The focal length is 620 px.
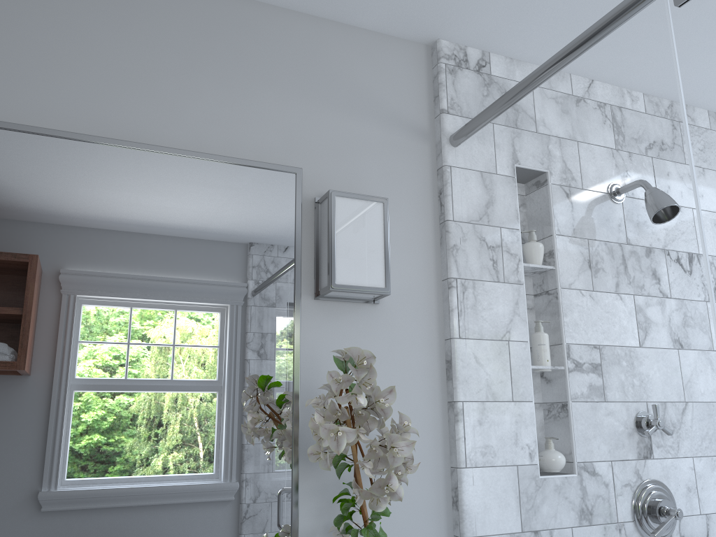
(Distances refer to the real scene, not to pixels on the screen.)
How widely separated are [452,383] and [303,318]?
43cm

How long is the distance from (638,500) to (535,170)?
110 inches

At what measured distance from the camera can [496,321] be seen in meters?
4.92

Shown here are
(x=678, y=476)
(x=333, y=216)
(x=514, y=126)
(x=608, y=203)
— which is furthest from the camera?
(x=514, y=126)

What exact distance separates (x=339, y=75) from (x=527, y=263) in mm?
3695

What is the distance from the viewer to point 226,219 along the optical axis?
146 centimetres

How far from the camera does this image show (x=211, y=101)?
60.7 inches

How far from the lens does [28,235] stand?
128 cm

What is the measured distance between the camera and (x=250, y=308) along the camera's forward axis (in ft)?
4.71

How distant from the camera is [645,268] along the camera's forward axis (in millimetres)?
4651

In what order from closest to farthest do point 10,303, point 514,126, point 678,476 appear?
point 10,303 < point 678,476 < point 514,126

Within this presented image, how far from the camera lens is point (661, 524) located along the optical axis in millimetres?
3541

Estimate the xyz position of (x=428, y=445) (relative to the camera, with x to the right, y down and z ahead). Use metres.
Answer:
(0.18, 0.45, 1.57)

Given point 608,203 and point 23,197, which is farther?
point 608,203

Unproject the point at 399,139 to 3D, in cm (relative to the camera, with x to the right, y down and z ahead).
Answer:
(12, -36, 174)

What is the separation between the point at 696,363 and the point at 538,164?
2.08 m

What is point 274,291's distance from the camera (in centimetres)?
147

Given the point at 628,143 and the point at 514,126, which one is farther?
the point at 514,126

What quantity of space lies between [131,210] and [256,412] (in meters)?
0.53

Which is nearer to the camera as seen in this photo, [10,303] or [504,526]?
[10,303]

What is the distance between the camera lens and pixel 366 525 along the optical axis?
127cm

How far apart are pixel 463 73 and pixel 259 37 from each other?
2.00 feet

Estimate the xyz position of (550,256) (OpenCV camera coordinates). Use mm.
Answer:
(1554, -93, 5001)
